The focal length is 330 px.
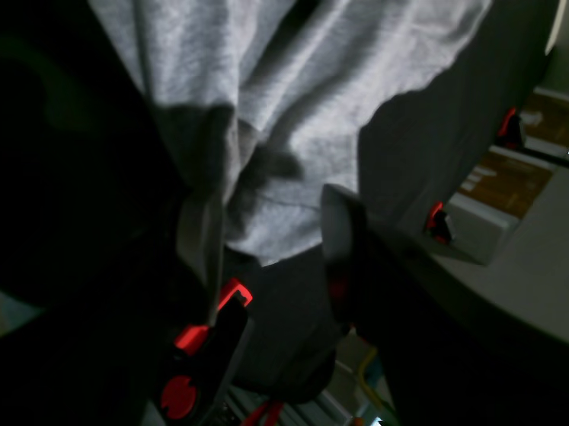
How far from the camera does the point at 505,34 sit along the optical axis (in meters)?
0.40

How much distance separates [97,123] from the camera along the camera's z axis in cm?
11.5

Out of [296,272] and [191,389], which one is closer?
[191,389]

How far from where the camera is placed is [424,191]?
46.4cm

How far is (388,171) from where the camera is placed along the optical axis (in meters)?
0.34

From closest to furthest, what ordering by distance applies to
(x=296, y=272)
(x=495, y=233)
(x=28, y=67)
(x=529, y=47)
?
1. (x=28, y=67)
2. (x=296, y=272)
3. (x=529, y=47)
4. (x=495, y=233)

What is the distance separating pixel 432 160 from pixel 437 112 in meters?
0.08

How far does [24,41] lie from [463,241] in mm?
1943

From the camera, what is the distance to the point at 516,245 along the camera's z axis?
1746 millimetres

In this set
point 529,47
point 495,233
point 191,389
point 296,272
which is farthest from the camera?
point 495,233

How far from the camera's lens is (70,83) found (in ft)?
0.34

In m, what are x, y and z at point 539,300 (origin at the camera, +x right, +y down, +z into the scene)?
(1.222, 0.421, 1.616)

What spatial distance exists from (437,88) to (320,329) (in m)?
0.30

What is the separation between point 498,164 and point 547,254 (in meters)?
0.53

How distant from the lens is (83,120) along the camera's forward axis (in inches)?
4.40

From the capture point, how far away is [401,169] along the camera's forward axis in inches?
14.33

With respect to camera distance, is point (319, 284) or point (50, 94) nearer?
point (50, 94)

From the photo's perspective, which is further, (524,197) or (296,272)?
(524,197)

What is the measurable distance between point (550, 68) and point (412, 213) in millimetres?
496

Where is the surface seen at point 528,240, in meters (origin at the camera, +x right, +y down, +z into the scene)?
(1.268, 0.144, 1.752)

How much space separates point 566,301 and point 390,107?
188.7 centimetres

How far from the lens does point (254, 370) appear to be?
0.33 metres

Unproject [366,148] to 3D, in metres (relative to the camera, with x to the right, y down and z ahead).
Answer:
(0.070, -0.055, 0.283)
